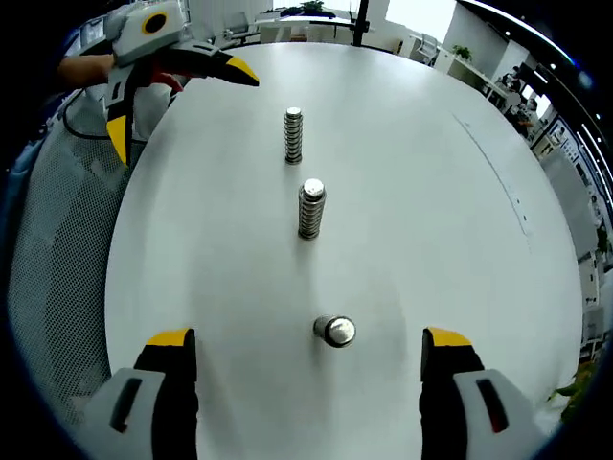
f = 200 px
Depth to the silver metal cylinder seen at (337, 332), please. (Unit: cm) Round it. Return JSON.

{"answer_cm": 8}

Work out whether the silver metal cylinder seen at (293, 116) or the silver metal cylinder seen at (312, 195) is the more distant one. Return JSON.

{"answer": "silver metal cylinder seen at (293, 116)"}

